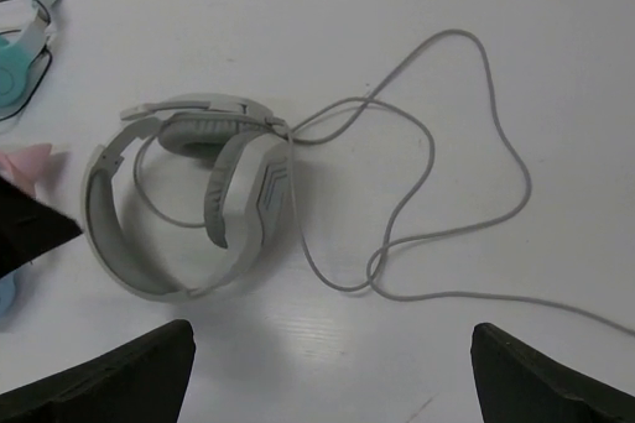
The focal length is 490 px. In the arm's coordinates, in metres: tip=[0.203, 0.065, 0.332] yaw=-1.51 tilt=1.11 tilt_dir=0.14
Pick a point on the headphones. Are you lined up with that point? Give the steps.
Headphones: at (248, 183)
Spot straight below the gripper: (402, 369)
Error right in the image: about -0.123 m
Error up in the image: about 0.154 m
Image right, in the arm's axes = (cos(yaw), sin(yaw)) = (cos(-1.51), sin(-1.51)) = (0.061, -0.998)
Image up, in the arm's axes = (-sin(yaw), cos(yaw)) = (0.998, 0.061)
Move = error right * image right + error up * image up = -0.123 * (0.061, -0.998) + 0.154 * (0.998, 0.061) = (0.146, 0.132) m
New position = tip + move = (0.203, 0.065) + (0.146, 0.132) = (0.349, 0.197) m
Distance to move = sqrt(0.146^2 + 0.132^2) = 0.197 m
Lined up (within 0.02 m)? 0.197 >= 0.02, so no
